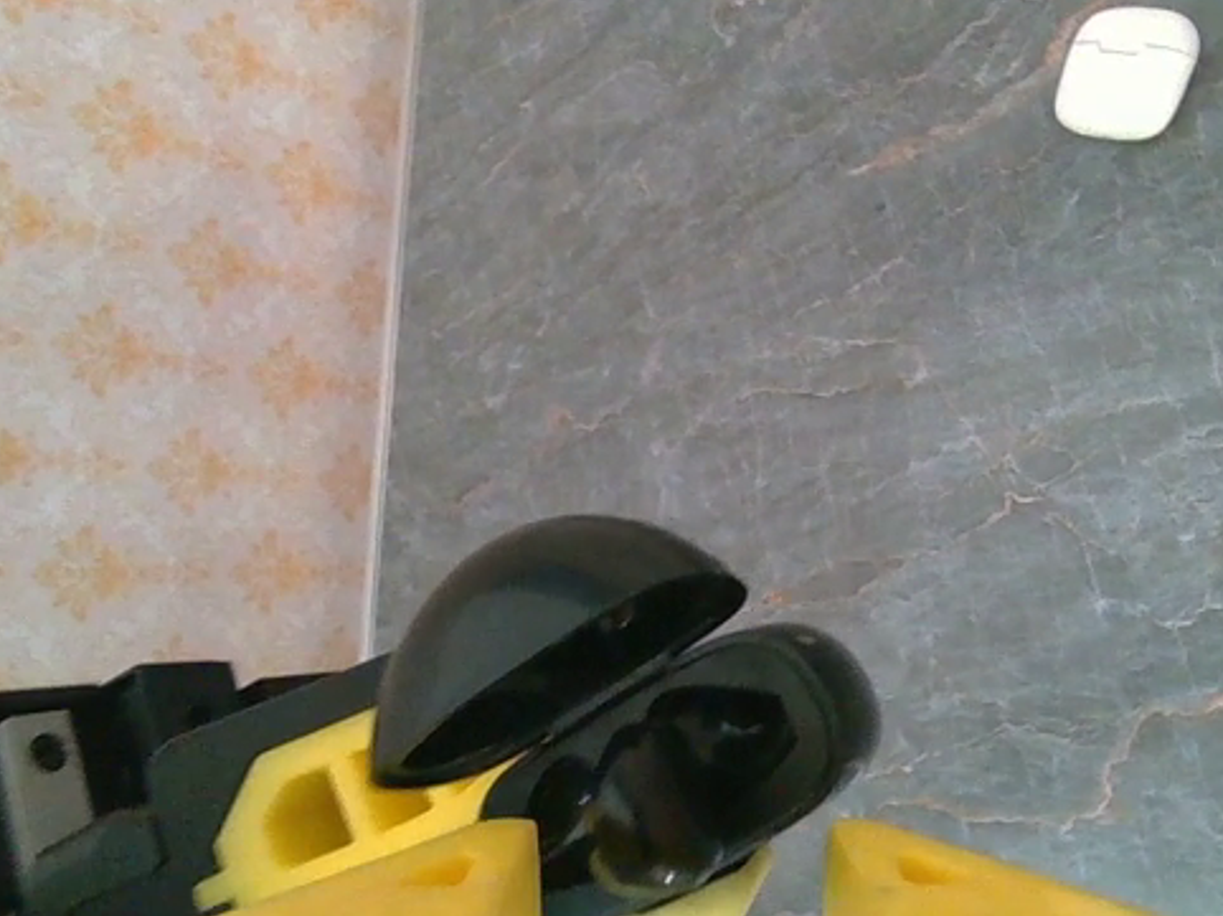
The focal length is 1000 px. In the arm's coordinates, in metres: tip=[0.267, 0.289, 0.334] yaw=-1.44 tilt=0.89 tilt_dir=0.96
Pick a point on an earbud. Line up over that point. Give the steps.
Earbud: at (666, 818)
Where the gripper would land: (751, 844)
Gap right in the picture ~ -0.008 m
Gap up in the picture ~ 0.003 m
Picture right, in the arm's axes = (cos(yaw), sin(yaw)) = (cos(-1.44), sin(-1.44)) = (0.130, -0.991)
Picture up, in the arm's axes = (-sin(yaw), cos(yaw)) = (0.991, 0.130)
Move = gap right * picture right + gap up * picture up = -0.008 * (0.130, -0.991) + 0.003 * (0.991, 0.130) = (0.002, 0.008) m
New position = tip + move = (0.267, 0.289) + (0.002, 0.008) = (0.269, 0.297) m
Length of the move = sqrt(0.002**2 + 0.008**2) = 0.008 m
Lined up before the move (within 0.02 m)? 0.008 < 0.02, so yes
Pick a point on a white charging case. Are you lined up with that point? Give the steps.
White charging case: at (1127, 74)
Where the gripper would land: (751, 844)
Gap right in the picture ~ -0.045 m (measured in the arm's xy plane; from this camera angle, the point appears right of the landing spot)
Gap up in the picture ~ 0.212 m
Picture right, in the arm's axes = (cos(yaw), sin(yaw)) = (cos(-1.44), sin(-1.44)) = (0.130, -0.991)
Picture up, in the arm's axes = (-sin(yaw), cos(yaw)) = (0.991, 0.130)
Move = gap right * picture right + gap up * picture up = -0.045 * (0.130, -0.991) + 0.212 * (0.991, 0.130) = (0.204, 0.072) m
New position = tip + move = (0.267, 0.289) + (0.204, 0.072) = (0.471, 0.361) m
Length of the move = sqrt(0.204**2 + 0.072**2) = 0.216 m
Lined up (within 0.02 m)? 0.216 >= 0.02, so no
